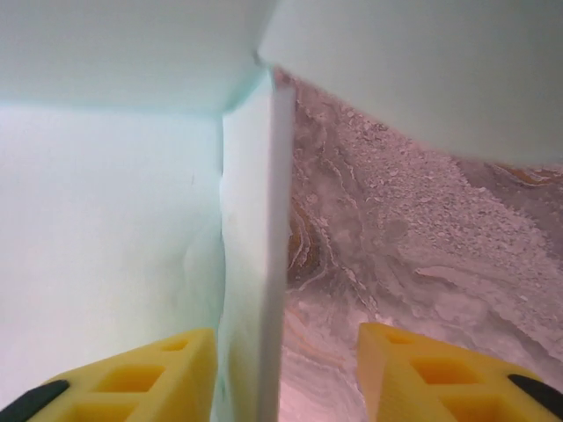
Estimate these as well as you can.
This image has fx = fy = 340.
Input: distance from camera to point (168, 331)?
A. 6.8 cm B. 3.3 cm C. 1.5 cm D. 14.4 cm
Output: D
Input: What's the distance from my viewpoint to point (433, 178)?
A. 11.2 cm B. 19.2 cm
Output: B
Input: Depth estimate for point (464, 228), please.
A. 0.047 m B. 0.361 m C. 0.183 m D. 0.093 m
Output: C
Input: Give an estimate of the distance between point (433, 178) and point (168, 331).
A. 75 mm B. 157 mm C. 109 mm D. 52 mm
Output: B
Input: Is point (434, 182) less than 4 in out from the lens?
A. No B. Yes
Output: A
